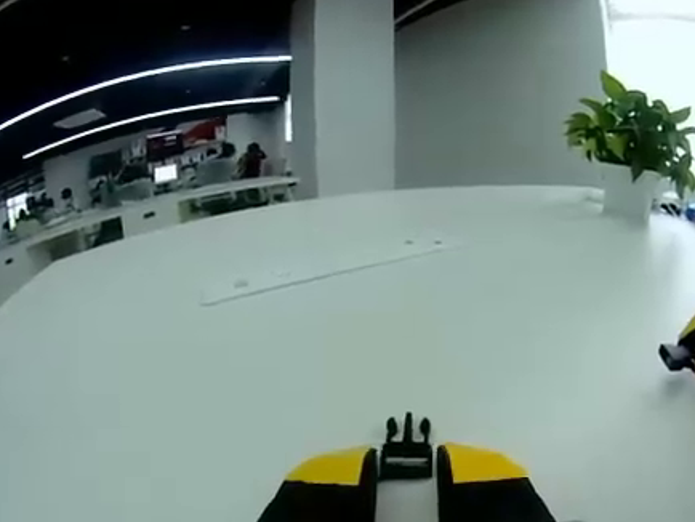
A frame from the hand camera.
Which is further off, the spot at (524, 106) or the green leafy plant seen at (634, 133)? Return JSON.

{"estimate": "spot at (524, 106)"}

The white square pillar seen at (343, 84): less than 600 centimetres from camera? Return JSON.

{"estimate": true}

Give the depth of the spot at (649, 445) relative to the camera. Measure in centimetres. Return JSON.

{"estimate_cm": 8.8}

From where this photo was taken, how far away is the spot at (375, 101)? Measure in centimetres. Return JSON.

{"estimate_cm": 284.2}

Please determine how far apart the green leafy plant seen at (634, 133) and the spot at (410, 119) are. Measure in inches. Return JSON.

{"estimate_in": 127.9}

